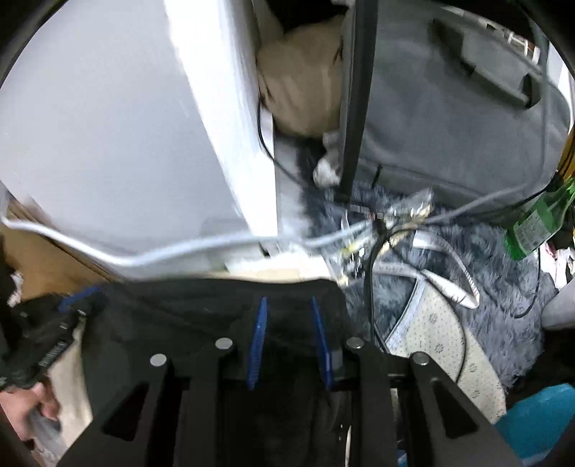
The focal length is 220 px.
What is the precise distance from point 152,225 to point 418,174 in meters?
0.312

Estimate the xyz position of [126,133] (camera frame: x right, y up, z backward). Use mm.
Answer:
(-86, 59, -81)

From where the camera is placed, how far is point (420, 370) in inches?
2.37

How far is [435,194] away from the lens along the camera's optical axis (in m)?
0.263

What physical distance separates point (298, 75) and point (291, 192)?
18.6 cm

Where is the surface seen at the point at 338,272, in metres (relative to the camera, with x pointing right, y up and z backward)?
(0.053, -0.030, -0.241)

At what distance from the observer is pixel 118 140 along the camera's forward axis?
0.083 metres

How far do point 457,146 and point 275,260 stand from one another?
0.878 ft

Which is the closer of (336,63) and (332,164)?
(336,63)

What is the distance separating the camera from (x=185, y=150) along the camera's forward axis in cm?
10.2

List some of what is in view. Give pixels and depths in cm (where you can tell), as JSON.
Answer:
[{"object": "grey bag", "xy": [449, 125], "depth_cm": 18.8}, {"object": "grey shaggy rug", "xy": [496, 266]}, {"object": "green bottle", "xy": [536, 226]}]

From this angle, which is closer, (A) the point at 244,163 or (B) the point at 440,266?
(A) the point at 244,163

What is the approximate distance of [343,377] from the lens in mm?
65

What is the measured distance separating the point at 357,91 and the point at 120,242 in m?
0.262

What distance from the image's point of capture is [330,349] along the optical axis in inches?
3.06

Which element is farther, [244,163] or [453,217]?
[453,217]

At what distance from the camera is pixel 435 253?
0.815 feet

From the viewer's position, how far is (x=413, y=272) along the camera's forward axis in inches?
9.18
